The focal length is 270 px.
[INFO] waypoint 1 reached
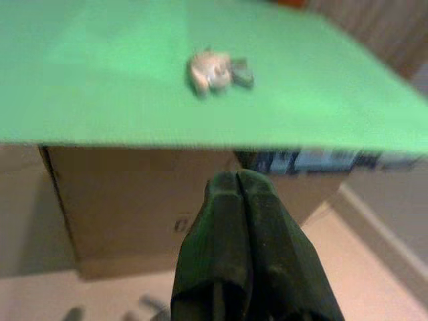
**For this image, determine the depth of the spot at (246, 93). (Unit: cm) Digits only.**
28.5

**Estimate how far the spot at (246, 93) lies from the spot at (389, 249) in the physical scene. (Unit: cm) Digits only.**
81.1

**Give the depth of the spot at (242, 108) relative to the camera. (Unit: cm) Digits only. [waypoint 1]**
26.3

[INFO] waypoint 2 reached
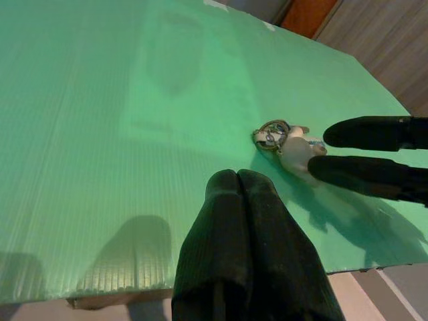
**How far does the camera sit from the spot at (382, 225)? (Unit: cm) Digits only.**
24.1

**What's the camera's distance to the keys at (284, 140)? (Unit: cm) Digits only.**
22.9

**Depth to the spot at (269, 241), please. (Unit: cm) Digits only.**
6.2

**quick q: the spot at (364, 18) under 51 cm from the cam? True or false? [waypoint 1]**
false

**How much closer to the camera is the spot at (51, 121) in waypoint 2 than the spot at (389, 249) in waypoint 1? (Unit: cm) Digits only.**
65.7

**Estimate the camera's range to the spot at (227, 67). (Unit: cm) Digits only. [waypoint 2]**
31.3

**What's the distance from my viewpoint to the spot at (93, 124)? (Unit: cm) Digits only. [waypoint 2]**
18.4

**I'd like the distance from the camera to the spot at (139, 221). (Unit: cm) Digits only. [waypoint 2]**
15.1

